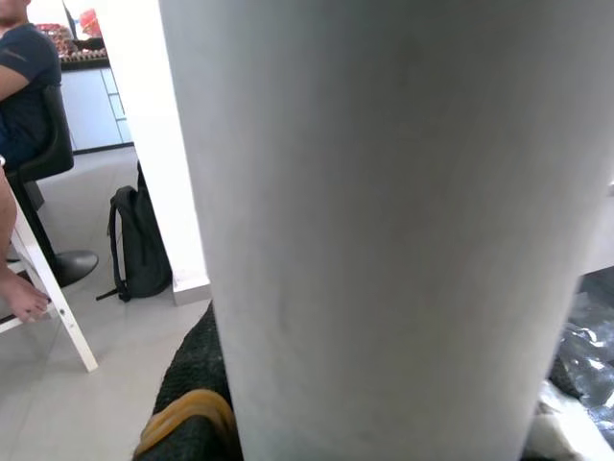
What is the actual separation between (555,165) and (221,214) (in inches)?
1.68

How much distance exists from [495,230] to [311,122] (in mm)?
26

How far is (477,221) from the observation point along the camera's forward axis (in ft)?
0.15

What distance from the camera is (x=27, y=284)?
3.355 feet

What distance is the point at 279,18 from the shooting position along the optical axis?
41mm

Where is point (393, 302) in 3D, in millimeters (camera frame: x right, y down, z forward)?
(11, 9, 51)

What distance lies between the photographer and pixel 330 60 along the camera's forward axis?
0.04 meters

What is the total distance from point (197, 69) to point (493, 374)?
58 millimetres

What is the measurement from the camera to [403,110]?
0.04 meters

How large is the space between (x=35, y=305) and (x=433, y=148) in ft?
4.02

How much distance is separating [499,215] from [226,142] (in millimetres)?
35

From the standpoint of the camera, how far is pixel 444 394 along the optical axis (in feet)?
0.18

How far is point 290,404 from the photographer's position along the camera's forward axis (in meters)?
0.06

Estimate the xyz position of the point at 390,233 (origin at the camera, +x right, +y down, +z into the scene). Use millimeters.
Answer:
(10, 1, 47)

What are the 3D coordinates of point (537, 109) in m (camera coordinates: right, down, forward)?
(0.025, -0.013, 0.042)

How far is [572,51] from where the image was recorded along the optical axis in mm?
40

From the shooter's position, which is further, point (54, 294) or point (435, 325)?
point (54, 294)

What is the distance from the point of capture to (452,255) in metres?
0.05

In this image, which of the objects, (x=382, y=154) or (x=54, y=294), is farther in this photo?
(x=54, y=294)
